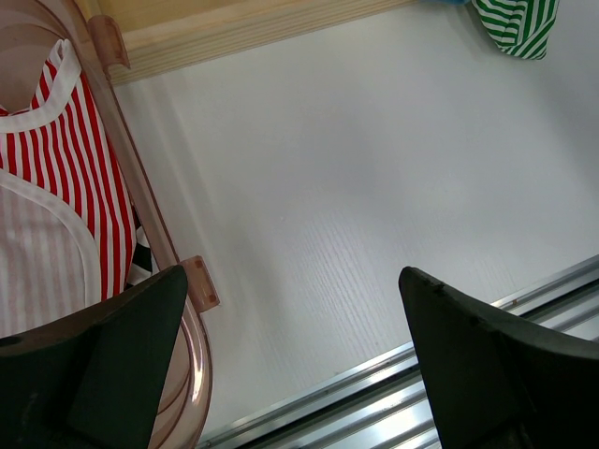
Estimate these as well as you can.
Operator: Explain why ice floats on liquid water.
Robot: Ice floats because water expands as it freezes, making ice less dense than liquid water.
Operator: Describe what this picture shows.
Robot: Two dark gripper fingers reach over a pale surface with a translucent brownish bin of striped fabric on the left, a wooden edge and green-striped cloth at the top, and metal rails at the lower right.
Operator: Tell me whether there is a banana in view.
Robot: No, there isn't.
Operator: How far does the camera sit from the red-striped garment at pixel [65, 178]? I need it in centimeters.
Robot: approximately 28.5 cm
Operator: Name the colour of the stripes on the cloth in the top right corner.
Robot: The stripes are green and white.
